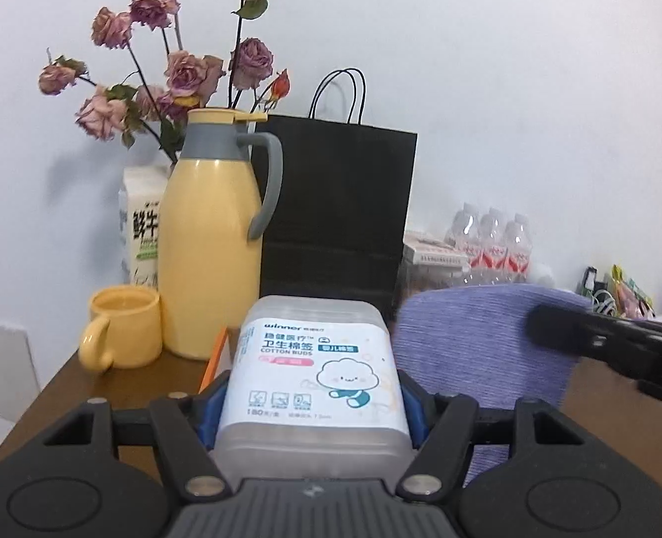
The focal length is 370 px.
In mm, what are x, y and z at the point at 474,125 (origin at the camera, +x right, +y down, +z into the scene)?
(287, -287, 663)

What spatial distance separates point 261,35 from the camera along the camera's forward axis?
1.881ft

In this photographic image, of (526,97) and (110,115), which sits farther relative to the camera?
(526,97)

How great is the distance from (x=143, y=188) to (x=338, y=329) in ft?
1.495

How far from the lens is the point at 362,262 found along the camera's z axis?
595 mm

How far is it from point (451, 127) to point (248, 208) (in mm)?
453

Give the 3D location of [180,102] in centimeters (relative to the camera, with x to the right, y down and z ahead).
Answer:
(-18.7, -21.2, 40.7)

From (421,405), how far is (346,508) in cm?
6.1

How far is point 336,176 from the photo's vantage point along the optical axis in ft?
1.844

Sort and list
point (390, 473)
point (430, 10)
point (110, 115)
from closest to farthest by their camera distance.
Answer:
1. point (390, 473)
2. point (110, 115)
3. point (430, 10)

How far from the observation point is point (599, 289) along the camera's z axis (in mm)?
744

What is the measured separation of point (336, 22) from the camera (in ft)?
1.902

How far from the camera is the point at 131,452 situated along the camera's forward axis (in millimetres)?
268

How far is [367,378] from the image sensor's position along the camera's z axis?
110mm

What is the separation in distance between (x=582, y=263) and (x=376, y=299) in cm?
58.9

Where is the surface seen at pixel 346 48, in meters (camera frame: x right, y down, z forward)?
(0.032, -0.405, 0.598)

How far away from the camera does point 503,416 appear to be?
3.68 inches

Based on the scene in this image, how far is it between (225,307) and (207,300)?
0.025m

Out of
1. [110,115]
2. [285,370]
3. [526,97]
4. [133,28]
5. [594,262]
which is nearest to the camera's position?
[285,370]

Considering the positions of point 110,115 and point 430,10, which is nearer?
point 110,115

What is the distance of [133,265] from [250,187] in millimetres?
215

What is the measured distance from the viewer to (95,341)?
34.3 cm

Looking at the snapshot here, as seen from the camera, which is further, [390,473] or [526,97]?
[526,97]
